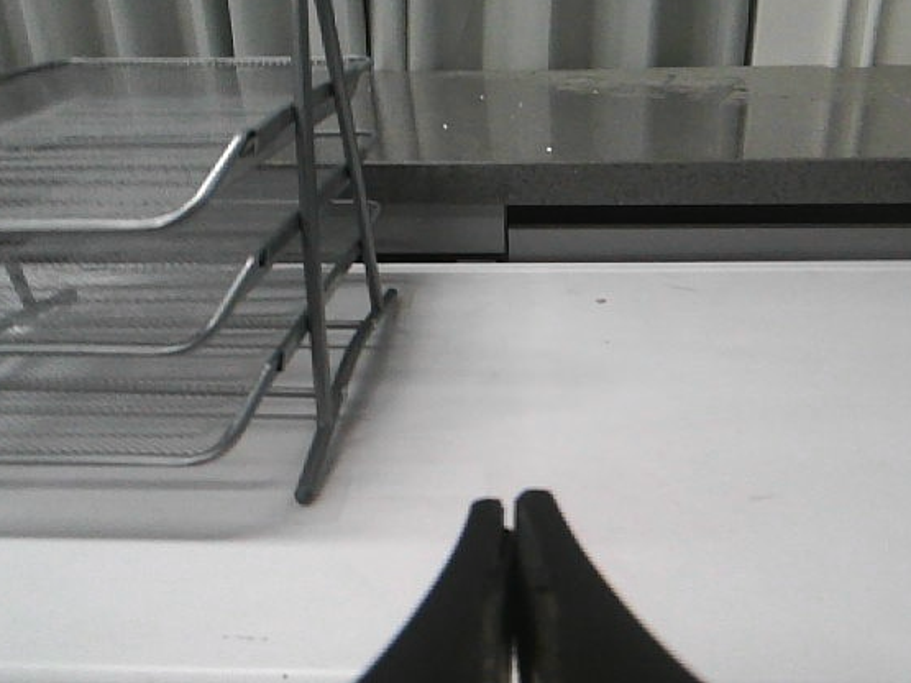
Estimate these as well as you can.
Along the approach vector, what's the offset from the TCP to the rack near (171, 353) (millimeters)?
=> About 250 millimeters along the axis.
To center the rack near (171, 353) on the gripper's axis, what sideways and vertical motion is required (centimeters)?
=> The gripper should go 15.8 centimeters left and 6.9 centimeters down.
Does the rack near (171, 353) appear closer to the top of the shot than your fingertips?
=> Yes.
